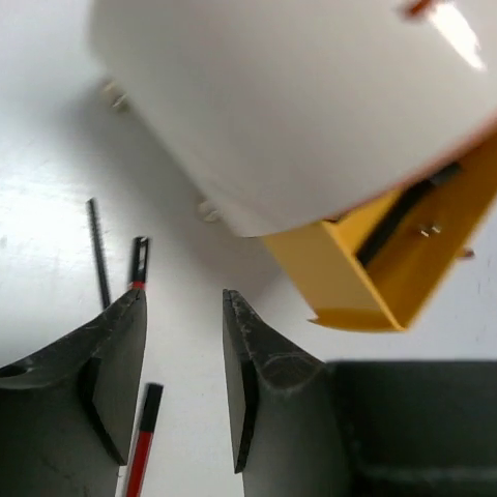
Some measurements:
How far ahead, along the approach direction, is the yellow drawer located at [458, 199] from the gripper fingers? Give it in centimeters. 15.0 cm
Compute the lateral displacement of the yellow drawer located at [458, 199] from the center of the fingertips. Give it in centimeters. 20.6 cm right
